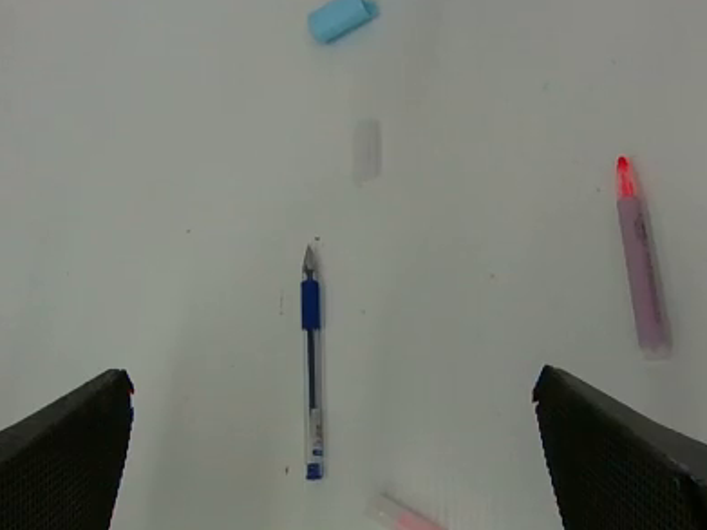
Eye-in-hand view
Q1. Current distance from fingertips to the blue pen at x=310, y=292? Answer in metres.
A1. 0.263 metres

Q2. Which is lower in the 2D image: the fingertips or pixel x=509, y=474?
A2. pixel x=509, y=474

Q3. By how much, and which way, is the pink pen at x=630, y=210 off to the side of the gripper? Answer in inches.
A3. right: 5.7 inches

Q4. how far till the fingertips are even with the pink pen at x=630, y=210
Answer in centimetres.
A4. 16.9 centimetres

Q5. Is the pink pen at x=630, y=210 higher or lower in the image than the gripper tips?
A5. higher

